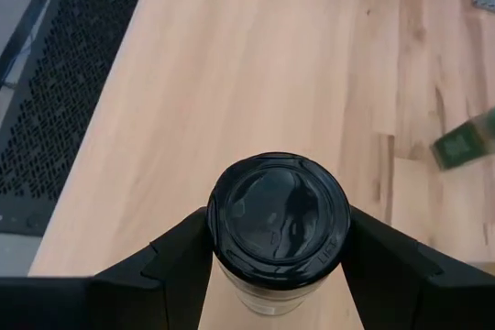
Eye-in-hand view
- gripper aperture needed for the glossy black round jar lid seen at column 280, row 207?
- Approx. 4 centimetres.
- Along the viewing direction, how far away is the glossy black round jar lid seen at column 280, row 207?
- Approx. 9 centimetres.
